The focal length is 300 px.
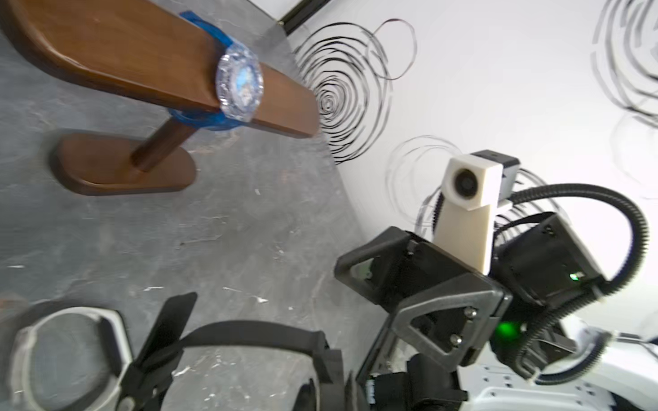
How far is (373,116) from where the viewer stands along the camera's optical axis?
0.765 m

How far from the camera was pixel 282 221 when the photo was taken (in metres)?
0.473

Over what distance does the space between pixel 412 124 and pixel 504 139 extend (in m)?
0.199

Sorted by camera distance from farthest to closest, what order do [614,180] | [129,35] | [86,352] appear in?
[614,180] > [86,352] > [129,35]

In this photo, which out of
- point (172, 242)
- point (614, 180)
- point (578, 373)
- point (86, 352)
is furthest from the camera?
point (614, 180)

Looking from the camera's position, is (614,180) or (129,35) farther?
(614,180)

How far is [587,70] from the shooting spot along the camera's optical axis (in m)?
0.591

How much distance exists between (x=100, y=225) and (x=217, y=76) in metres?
0.159

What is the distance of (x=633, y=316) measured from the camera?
592 mm

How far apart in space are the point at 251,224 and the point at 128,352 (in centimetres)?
21.0

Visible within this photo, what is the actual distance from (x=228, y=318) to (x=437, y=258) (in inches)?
8.84

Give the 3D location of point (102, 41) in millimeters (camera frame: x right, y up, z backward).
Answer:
(-103, 69, -141)

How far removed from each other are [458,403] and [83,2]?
523mm

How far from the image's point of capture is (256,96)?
0.716ft

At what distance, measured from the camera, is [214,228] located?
351mm

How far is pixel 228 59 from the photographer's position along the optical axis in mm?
195

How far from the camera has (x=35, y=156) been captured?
0.229 metres

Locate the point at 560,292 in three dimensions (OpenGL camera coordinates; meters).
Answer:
(0.199, -0.071, -0.257)

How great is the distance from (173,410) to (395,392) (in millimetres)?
341

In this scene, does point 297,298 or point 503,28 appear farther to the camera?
point 503,28

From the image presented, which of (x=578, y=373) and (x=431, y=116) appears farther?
(x=431, y=116)

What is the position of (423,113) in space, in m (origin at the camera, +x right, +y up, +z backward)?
(0.220, 0.197, -0.717)

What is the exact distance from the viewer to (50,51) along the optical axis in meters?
0.125
